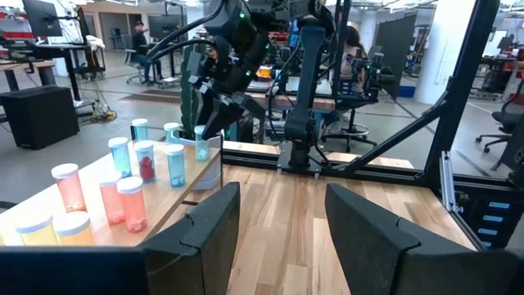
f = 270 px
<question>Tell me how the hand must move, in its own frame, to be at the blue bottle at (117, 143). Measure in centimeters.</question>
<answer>23.2 left, 7.2 down, 28.0 forward</answer>
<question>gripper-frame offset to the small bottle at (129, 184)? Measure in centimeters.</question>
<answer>15.8 left, 8.0 down, 16.3 forward</answer>
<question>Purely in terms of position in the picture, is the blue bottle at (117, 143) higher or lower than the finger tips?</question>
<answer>higher</answer>
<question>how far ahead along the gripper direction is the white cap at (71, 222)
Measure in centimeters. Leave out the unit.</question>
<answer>9.4</answer>
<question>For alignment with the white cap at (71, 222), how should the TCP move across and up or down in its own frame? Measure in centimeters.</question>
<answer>17.6 left, 8.1 down</answer>
